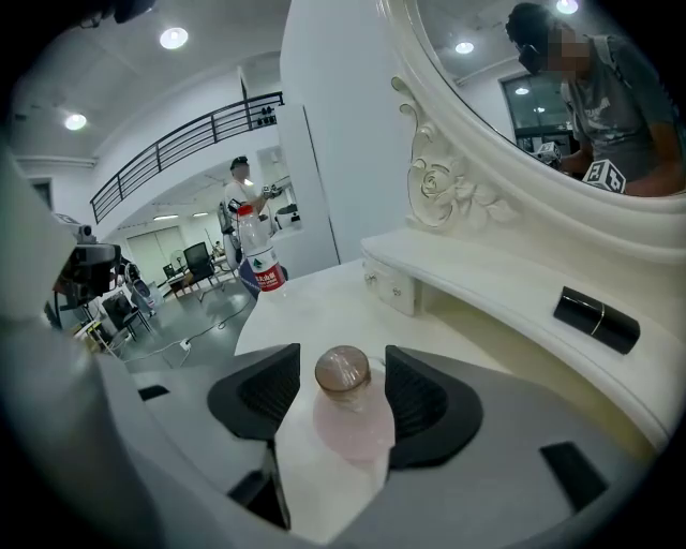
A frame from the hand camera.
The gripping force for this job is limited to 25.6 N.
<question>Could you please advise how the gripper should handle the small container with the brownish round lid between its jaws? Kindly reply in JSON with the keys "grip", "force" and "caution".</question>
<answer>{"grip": "close both jaws evenly on opposite sides of the container", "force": "gentle but firm", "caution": "keep it upright and lift it slowly so it does not slip or tip"}</answer>
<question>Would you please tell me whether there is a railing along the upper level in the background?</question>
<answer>Yes, a dark railing runs along the upper level.</answer>
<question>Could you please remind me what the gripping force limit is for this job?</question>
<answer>25.6 N</answer>
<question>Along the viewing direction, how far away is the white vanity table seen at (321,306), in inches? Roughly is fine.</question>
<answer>13 inches.</answer>
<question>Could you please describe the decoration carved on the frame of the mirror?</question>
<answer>The mirror frame has a raised floral and scroll carving.</answer>
